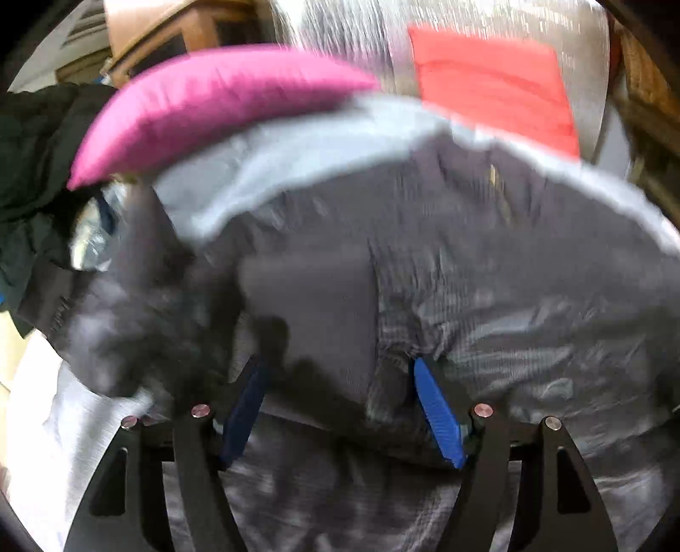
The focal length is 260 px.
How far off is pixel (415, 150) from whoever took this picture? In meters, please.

0.264

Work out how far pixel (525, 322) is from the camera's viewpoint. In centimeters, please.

13.4

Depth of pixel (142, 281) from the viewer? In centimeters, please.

14.2

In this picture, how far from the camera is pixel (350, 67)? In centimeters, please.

24.9

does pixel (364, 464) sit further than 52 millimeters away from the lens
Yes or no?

yes

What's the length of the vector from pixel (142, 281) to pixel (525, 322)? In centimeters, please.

25.5

